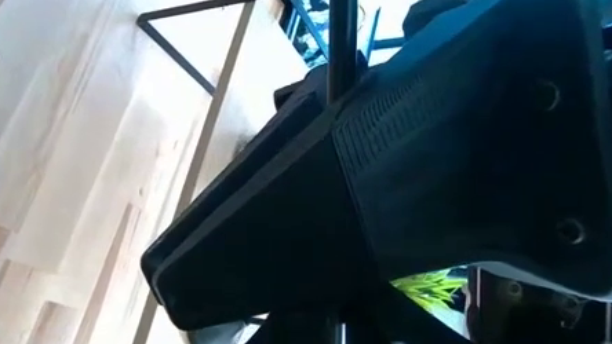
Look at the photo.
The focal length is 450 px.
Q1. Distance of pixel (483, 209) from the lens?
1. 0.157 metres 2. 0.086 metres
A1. 2

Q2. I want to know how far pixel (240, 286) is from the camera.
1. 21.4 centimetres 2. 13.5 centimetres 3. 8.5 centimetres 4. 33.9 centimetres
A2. 3

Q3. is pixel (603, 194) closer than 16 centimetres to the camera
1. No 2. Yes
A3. 2

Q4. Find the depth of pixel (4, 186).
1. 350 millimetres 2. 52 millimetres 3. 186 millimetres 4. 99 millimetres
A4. 1

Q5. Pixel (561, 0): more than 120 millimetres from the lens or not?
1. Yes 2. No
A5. 2

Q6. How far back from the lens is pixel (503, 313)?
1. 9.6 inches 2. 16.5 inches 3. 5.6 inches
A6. 3

